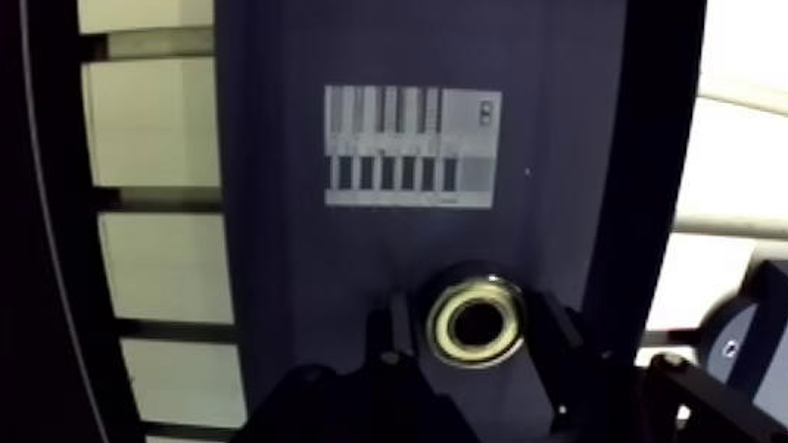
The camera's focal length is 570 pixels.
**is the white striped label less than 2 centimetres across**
no

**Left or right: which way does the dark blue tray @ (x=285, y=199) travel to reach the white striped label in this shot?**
right

